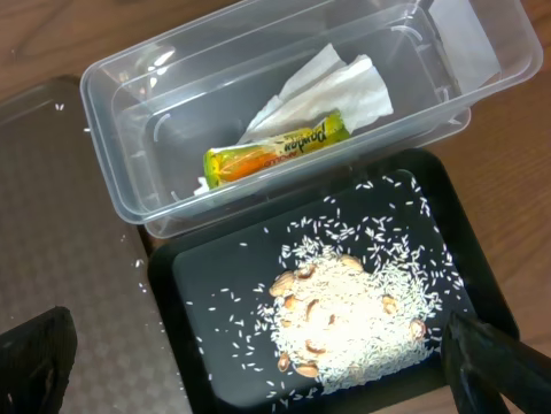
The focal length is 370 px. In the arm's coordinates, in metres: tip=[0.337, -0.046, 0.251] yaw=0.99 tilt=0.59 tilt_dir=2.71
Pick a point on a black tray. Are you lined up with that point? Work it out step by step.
Black tray: at (207, 262)
Where the gripper would land: (282, 286)
Gap right in the image ~ -0.072 m
Gap up in the image ~ 0.021 m
Image right, in the arm's axes = (cos(yaw), sin(yaw)) = (cos(0.99), sin(0.99)) = (0.549, 0.836)
Image up, in the arm's axes = (-sin(yaw), cos(yaw)) = (-0.836, 0.549)
Move = gap right * image right + gap up * image up = -0.072 * (0.549, 0.836) + 0.021 * (-0.836, 0.549) = (-0.057, -0.049) m
Goal = tip + move = (0.337, -0.046) + (-0.057, -0.049) = (0.280, -0.095) m
Length of the move = sqrt((-0.057)**2 + (-0.049)**2) = 0.075 m
Lined up (within 0.02 m)? 0.075 >= 0.02, so no
